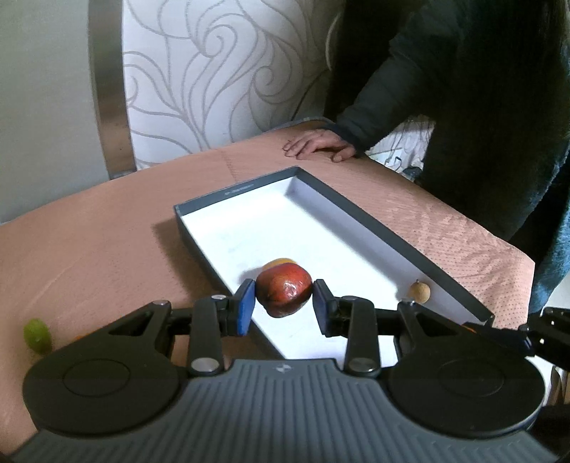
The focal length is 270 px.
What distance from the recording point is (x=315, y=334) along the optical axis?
8.45 inches

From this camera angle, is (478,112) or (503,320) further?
(478,112)

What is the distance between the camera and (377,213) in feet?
1.197

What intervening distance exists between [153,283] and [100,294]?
60 millimetres

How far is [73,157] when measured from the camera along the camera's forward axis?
347 millimetres

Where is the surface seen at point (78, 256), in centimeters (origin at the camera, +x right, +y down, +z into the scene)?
(-24.1, 3.8, 24.1)

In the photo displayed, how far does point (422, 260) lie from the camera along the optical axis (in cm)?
24.9

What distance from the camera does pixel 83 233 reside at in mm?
270

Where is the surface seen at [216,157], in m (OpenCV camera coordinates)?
(-0.117, -0.115, 0.439)

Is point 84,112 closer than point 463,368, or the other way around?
point 463,368

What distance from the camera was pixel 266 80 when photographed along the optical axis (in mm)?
559

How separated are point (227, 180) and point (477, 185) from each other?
437 mm

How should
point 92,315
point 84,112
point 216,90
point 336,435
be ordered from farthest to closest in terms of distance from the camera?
point 216,90 → point 84,112 → point 92,315 → point 336,435

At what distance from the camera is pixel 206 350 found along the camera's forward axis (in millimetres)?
66

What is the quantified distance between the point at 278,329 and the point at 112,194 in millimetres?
309

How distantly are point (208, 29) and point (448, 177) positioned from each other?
550 mm

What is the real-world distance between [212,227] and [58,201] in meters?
0.285

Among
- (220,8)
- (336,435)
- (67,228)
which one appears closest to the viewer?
(336,435)

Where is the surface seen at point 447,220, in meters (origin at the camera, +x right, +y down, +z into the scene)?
(0.263, -0.006, 0.374)

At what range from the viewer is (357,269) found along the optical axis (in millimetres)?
279

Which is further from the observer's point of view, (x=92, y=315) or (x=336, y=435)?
(x=92, y=315)

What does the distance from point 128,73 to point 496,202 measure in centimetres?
71.3

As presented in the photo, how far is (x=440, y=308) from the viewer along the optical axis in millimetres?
236
